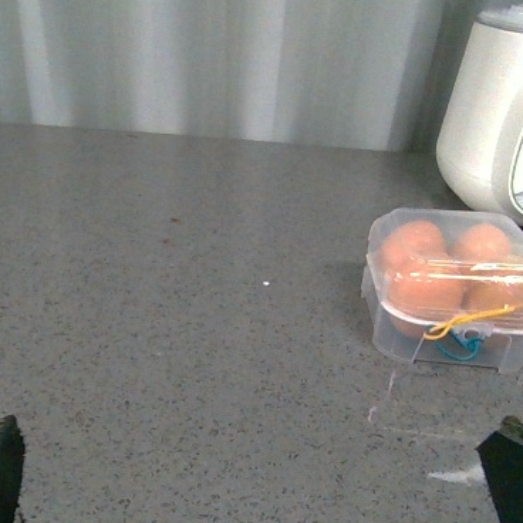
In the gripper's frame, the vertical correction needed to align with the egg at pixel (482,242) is 0.068 m down.
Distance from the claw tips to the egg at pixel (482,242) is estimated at 0.315 m.
